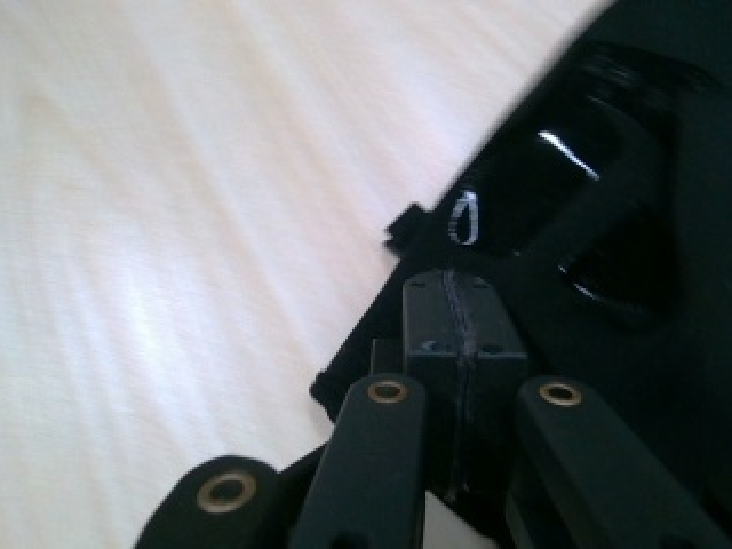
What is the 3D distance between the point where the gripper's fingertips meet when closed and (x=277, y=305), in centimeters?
3.8

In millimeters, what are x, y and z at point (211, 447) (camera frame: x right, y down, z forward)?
(-34, 38, 112)

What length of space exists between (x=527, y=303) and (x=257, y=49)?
11.3 cm

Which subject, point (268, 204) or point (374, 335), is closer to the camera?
point (374, 335)

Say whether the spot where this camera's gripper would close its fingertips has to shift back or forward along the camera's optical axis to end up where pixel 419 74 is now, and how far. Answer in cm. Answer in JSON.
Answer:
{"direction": "forward", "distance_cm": 3.1}

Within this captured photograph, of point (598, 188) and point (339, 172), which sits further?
point (339, 172)

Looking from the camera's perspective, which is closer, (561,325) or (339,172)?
(561,325)

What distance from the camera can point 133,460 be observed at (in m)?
0.112

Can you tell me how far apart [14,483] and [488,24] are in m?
0.170

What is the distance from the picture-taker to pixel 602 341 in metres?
0.092

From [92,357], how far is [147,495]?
0.035 metres

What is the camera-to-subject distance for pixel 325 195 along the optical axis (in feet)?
0.432

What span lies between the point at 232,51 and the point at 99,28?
0.153 feet

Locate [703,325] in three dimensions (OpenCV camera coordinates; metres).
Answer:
(0.064, 0.010, 0.090)

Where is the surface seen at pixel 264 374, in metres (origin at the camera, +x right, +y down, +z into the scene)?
(-0.023, 0.023, 0.116)

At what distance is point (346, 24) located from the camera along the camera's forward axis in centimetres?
15.3

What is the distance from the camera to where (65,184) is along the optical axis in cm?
14.2

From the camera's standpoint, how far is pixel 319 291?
0.122 meters

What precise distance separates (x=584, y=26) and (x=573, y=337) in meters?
0.095

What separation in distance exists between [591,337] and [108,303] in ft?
0.369

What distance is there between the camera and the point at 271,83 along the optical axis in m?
0.147

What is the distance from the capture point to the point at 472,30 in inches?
5.79

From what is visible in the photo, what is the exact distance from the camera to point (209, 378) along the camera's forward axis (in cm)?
11.7

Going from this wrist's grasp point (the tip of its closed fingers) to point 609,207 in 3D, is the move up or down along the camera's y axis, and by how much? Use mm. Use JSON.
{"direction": "up", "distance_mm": 21}

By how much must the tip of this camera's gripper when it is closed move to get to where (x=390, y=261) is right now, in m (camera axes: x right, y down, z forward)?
(-0.010, -0.009, 0.001)

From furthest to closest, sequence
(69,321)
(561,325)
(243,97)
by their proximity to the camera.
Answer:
1. (243,97)
2. (69,321)
3. (561,325)

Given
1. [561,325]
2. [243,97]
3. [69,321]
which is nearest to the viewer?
[561,325]
